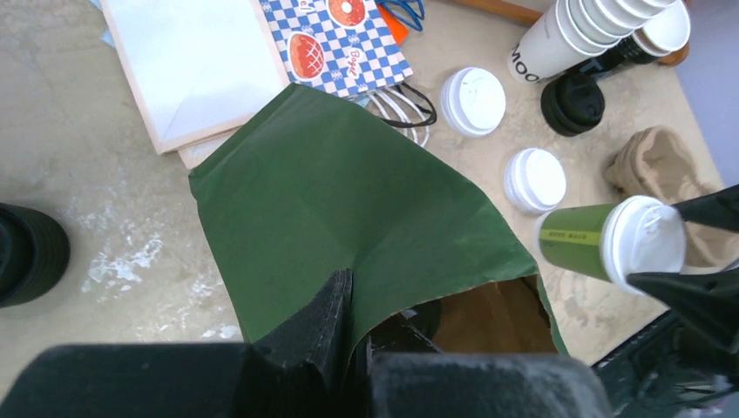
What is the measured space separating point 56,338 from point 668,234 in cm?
56.4

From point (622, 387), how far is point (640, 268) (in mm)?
299

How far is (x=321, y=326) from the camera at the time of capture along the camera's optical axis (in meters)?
0.09

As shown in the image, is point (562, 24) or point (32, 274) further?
point (562, 24)

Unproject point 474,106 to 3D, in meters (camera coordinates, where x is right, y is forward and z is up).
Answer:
(0.126, 0.475, 0.135)

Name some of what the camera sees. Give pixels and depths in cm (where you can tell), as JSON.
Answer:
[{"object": "green paper bag", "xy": [349, 200]}, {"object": "black lid", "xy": [571, 102], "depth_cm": 51.5}, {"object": "takeout coffee", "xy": [600, 243], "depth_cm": 33.3}]

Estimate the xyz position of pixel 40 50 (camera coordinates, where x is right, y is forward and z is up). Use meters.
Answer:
(-0.328, 0.364, 0.159)

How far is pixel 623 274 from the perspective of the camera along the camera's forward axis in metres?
0.32

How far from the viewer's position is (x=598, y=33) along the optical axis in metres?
0.41

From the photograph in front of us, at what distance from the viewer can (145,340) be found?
1.179ft

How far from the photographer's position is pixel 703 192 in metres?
0.53

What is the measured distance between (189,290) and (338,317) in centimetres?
34.0

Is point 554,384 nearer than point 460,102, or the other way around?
point 554,384

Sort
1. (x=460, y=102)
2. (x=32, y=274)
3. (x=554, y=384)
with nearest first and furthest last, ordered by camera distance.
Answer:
1. (x=554, y=384)
2. (x=32, y=274)
3. (x=460, y=102)

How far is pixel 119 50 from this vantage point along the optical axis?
368 mm

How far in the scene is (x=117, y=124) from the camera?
1.233 ft

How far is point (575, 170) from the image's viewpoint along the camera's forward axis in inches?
21.71

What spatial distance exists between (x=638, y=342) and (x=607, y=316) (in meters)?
0.06
